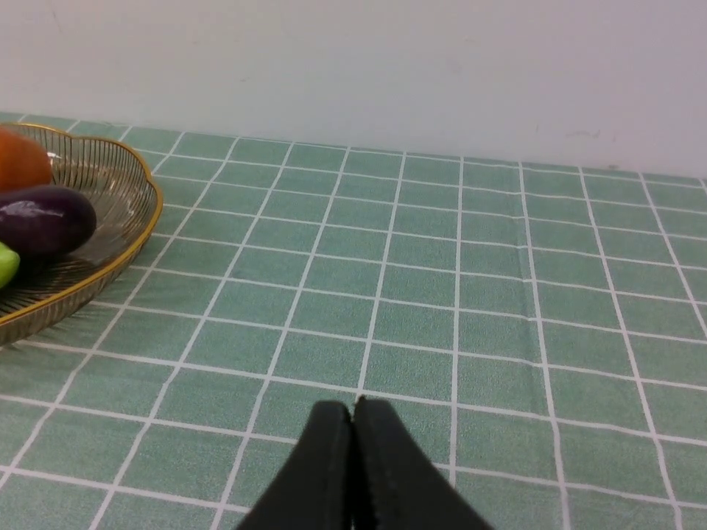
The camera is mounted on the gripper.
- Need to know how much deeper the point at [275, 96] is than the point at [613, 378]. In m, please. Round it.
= 0.21
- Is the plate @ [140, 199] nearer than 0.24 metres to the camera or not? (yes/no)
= no
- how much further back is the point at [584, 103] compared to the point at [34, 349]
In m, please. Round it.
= 0.20
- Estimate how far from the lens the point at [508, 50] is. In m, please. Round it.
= 0.53
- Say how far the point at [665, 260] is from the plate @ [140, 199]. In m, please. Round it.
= 0.36
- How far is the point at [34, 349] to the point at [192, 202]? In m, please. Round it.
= 0.17
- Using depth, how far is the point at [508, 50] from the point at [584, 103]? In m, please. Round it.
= 0.08
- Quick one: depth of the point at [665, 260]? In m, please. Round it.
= 0.46
